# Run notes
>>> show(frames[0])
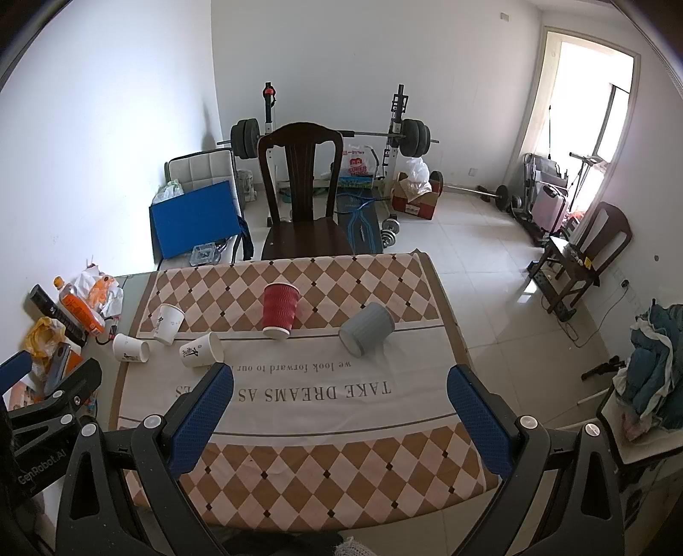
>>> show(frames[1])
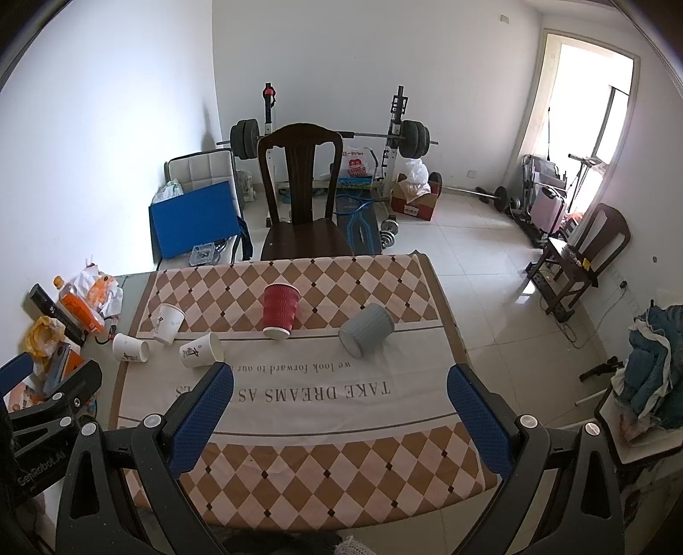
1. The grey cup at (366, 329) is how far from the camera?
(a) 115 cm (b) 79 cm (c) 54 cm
c
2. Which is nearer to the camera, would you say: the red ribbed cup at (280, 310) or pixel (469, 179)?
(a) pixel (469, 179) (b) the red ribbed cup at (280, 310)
b
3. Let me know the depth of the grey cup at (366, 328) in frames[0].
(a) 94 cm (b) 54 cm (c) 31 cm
b
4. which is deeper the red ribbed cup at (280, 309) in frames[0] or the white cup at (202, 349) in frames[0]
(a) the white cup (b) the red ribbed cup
b
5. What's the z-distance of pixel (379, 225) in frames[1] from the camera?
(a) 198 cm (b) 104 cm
a
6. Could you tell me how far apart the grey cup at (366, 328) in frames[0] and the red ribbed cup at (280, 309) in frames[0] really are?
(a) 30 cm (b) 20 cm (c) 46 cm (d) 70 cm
b
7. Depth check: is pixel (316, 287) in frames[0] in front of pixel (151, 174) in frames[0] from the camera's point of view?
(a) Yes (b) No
a
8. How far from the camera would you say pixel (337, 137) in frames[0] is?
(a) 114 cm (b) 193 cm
a
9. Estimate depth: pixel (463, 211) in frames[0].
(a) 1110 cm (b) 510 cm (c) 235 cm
c
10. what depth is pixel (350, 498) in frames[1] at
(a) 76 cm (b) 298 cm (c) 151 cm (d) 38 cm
d
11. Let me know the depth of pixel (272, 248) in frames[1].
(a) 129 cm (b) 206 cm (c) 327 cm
a
